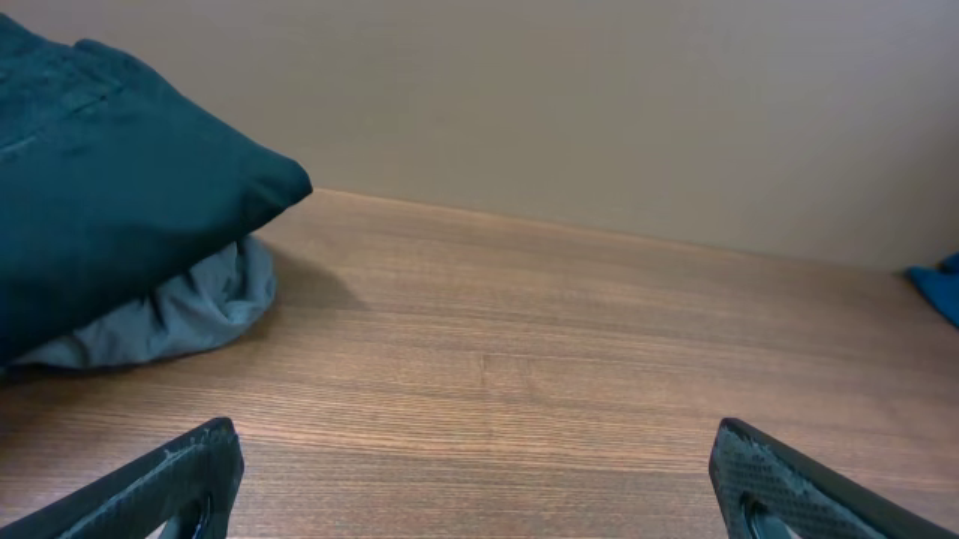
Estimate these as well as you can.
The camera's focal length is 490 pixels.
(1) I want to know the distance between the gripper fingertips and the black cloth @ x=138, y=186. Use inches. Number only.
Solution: 11.1
